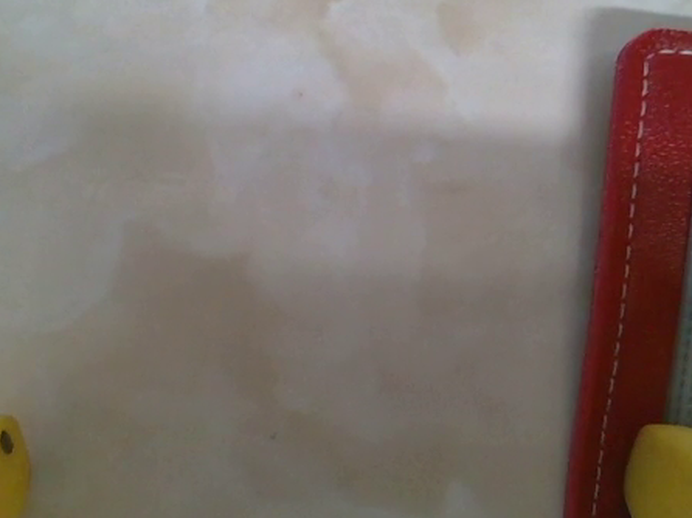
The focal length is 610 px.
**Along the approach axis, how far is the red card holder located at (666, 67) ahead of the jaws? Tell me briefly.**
Around 2.1 cm forward.

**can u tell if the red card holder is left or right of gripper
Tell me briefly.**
Right, I think.

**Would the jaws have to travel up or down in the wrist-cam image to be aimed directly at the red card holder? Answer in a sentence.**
Camera frame says up.

